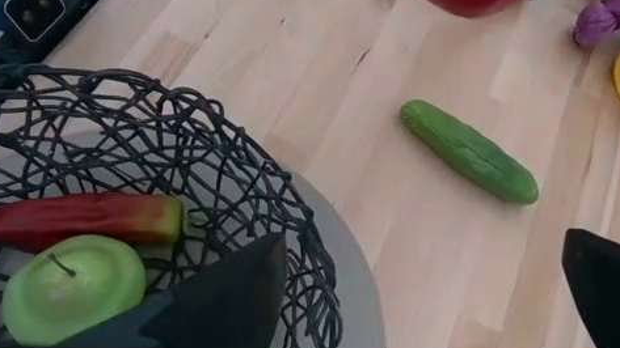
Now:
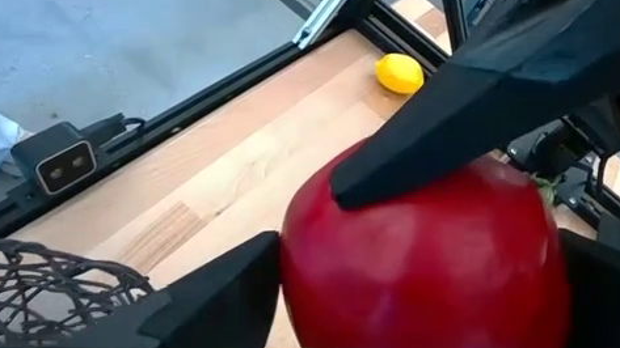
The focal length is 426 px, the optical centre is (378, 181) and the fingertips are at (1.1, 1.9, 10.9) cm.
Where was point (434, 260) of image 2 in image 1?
out of view
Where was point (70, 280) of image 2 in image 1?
[87, 96]
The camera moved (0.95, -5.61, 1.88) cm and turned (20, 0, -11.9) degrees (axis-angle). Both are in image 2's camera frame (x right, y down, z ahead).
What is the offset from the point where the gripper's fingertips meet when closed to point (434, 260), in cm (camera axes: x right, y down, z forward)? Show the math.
Same point in image 1: out of view, so can't triangulate
Depth by eye ≈ 7.3 cm
Right of the camera = (x - centre x) × depth / focal length = (434 - 378) × 7.3 / 426 = 1.0 cm
Down from the camera = (y - centre y) × depth / focal length = (260 - 181) × 7.3 / 426 = 1.4 cm
From the fingertips = (right, down, depth) - fingertips = (1.0, 1.4, 7.3) - (1.1, 1.9, 10.9) = (-0.1, -0.5, -3.6) cm
Would the fingertips close on that exact spot? maybe
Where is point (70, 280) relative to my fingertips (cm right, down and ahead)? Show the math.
Same point in image 1: (87, 96)
Lens distortion: small
Without the rotation = (87, 96) rotated by (-20, 0, 11.9) degrees = (104, 189)
Disparity in y = 189 - 280 = -91 px
Pixels from centre = 189 - 181 = 8 px
Depth = (focal length × move down - pixels from centre × move ahead) / disparity = (426 × (-5.61) - 8 × 1.88) / (-91) = (-2389.86 - 15.04) / (-91) = -2404.9 / (-91) = 26.4 cm
Right of the camera ≈ -19.4 cm
Down from the camera ≈ 6.3 cm
From the fingertips = (right, down, depth) - fingertips = (-19.4, 6.3, 26.4) - (1.1, 1.9, 10.9) = (-20.5, 4.4, 15.5) cm
Would the fingertips close on that exact spot? no
